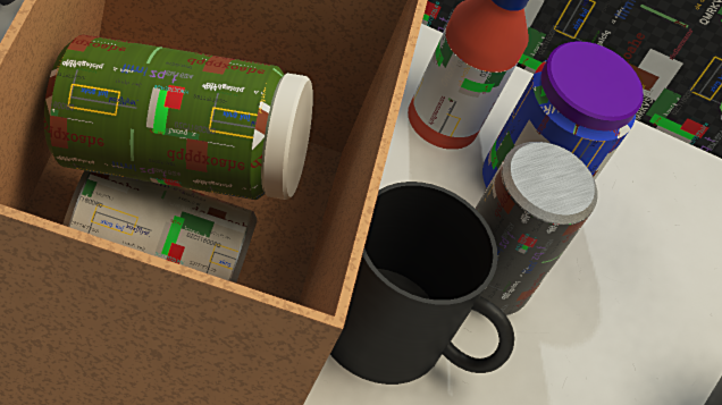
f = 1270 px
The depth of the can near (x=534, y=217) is 80 centimeters.
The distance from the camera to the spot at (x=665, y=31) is 142 centimeters.
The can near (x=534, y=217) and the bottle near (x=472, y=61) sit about 15 centimeters from each other.
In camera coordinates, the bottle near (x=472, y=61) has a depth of 90 centimeters.
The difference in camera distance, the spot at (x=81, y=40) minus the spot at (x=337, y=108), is -16 centimeters.
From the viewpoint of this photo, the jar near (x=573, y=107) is 86 centimeters away.
